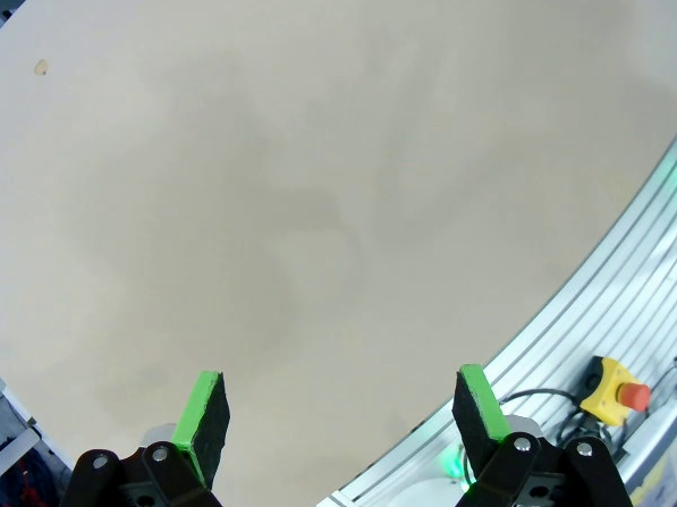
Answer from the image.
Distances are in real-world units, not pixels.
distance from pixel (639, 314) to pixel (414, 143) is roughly 48.1 cm
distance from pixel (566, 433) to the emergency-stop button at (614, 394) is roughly 10.0 cm
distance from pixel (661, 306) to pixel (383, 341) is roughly 52.0 cm
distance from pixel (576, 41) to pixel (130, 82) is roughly 43.2 cm
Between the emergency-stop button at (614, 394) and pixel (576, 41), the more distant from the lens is the emergency-stop button at (614, 394).
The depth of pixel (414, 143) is 33.0 cm.
